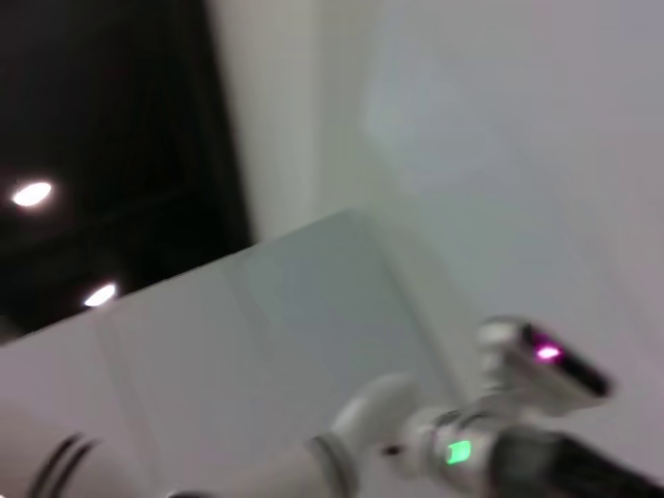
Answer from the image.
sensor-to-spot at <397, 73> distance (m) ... 1.05
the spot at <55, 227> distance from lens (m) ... 4.53
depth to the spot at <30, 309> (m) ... 4.99
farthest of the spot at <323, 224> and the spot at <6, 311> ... spot at <6, 311>
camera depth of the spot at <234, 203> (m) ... 4.26
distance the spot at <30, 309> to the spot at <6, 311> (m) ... 0.17
